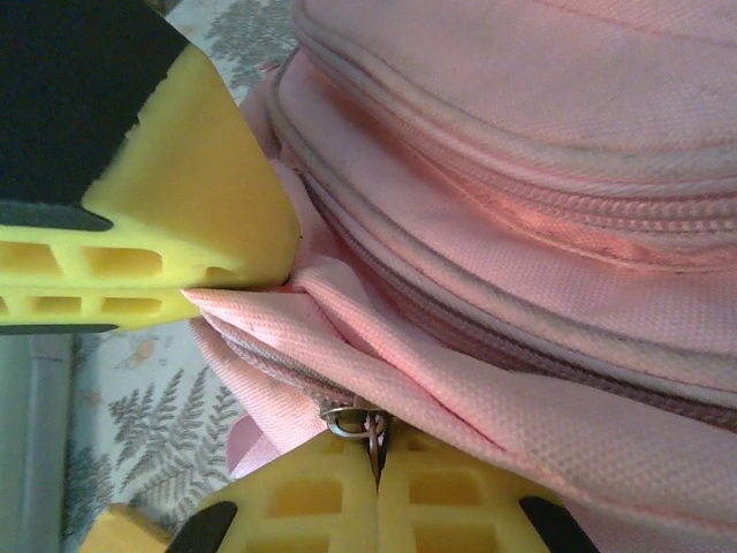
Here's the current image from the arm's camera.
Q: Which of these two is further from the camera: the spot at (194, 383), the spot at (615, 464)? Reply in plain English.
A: I'd go with the spot at (194, 383).
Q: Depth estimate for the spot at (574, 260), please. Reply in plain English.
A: 0.096 m, roughly.
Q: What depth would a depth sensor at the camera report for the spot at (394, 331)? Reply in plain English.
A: Its depth is about 0.078 m.
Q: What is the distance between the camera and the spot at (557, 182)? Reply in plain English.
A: Roughly 0.093 m.
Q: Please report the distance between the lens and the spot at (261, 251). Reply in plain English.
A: The spot at (261, 251) sits about 0.080 m away.
